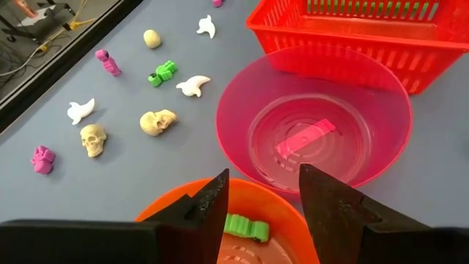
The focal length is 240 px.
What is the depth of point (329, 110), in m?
0.196
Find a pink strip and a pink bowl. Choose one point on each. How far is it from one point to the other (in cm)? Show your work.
Pink strip: pixel (318, 129), depth ≈ 19.0 cm
Pink bowl: pixel (315, 109), depth ≈ 20.0 cm
Offset across the image ≈ 1.7 cm
Depth offset = 20.0 - 19.0 = 1.0 cm
Total distance = √(offset across the image² + depth offset²) = √(1.7² + 1.0²) = 2.0 cm
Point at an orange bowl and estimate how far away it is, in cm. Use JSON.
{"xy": [254, 202], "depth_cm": 14.1}
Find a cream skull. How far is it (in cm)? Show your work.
Position in the image: (93, 136)
Opposite edges: (87, 125), (100, 153)
Span in the image = √((100 - 87)² + (153 - 125)²) = 31 px
Real span ≈ 3.1 cm
Depth = focal length · real span / span in the image = 240 · 3.1 / 31 = 24.0 cm
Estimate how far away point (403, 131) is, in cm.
13.3
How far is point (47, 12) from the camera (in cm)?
299.4
